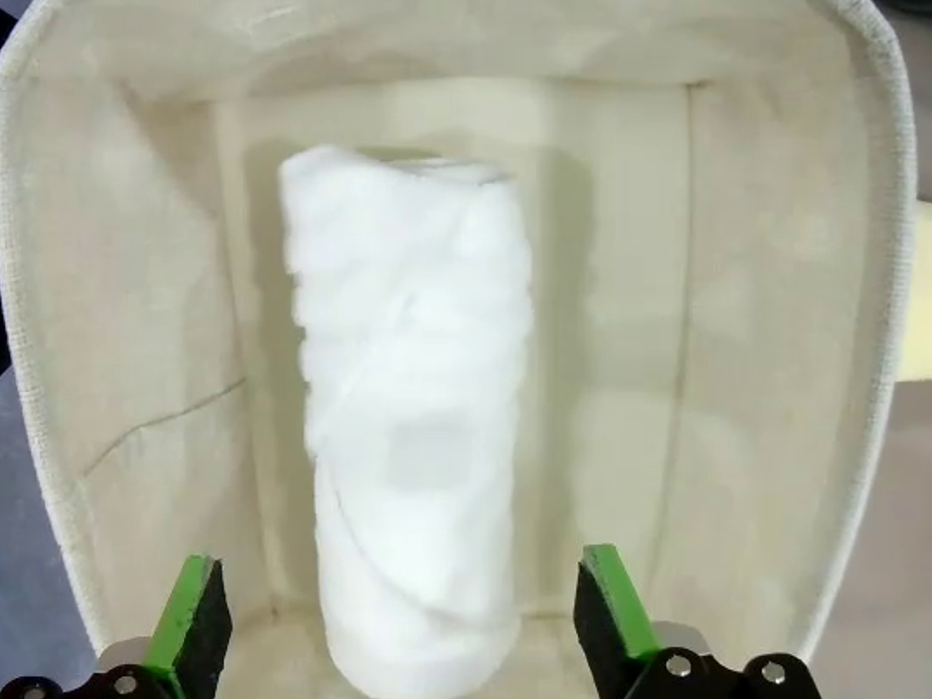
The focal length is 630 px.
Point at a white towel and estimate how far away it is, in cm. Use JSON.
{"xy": [408, 418], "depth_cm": 20.7}
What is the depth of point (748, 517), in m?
0.202
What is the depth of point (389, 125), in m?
0.240
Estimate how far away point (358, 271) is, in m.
0.188
